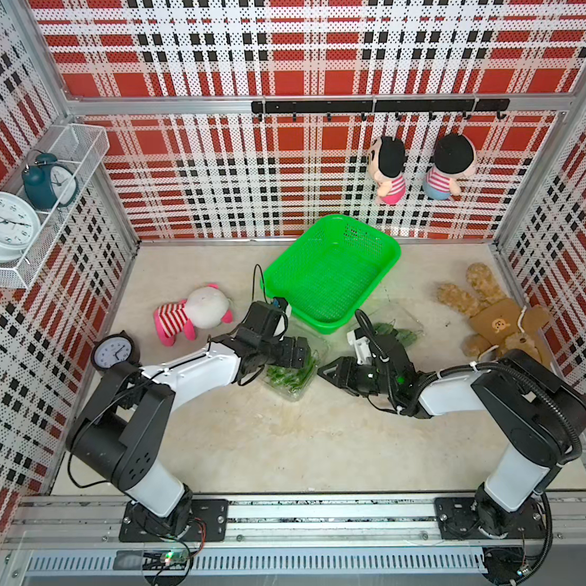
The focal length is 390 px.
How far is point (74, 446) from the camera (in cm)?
46.4
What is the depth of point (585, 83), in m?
0.866
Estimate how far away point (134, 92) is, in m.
0.903
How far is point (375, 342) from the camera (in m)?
0.767
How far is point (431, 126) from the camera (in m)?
0.989
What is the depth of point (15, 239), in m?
0.654
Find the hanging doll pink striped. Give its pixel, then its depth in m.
(386, 160), 0.956 m
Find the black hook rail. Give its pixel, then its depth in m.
(430, 106), 0.910 m
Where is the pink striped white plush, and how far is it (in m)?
(208, 307), 1.001 m
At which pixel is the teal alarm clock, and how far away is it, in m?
(48, 184), 0.724 m
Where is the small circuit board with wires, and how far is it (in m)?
(160, 559), 0.709 m
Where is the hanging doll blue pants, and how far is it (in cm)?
(454, 155), 93.8 cm
